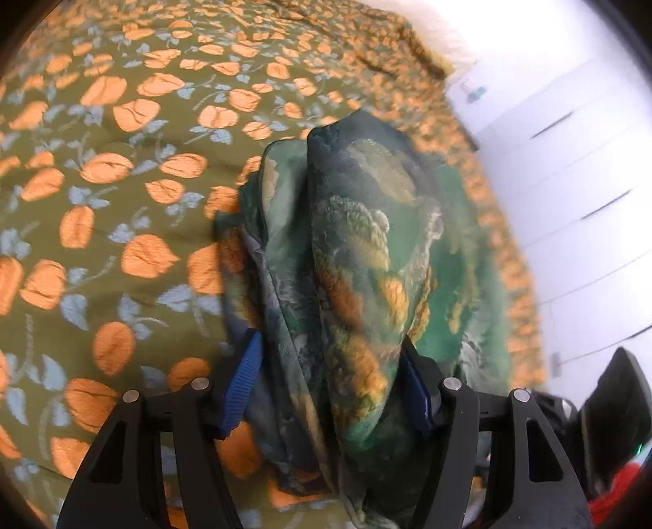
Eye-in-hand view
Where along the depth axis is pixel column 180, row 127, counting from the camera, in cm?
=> 18.0 centimetres.
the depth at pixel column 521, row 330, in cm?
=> 55.3 centimetres.
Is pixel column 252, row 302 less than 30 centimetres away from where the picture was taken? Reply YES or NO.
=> YES.
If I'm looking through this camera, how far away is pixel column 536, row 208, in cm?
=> 123.2 centimetres.
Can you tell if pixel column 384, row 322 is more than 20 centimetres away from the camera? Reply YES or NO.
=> NO.
